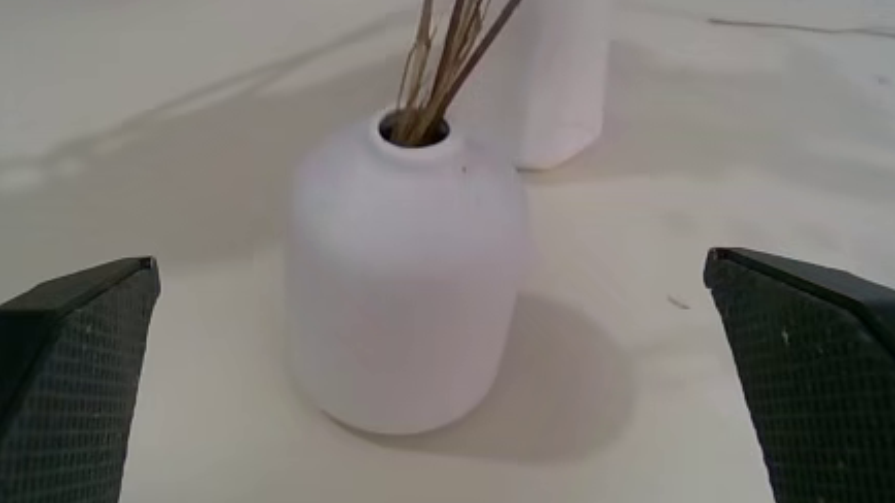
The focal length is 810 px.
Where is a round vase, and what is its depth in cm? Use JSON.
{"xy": [411, 246], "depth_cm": 20.8}
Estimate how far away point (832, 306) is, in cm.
7.7
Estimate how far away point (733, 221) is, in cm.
34.6
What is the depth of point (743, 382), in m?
0.096
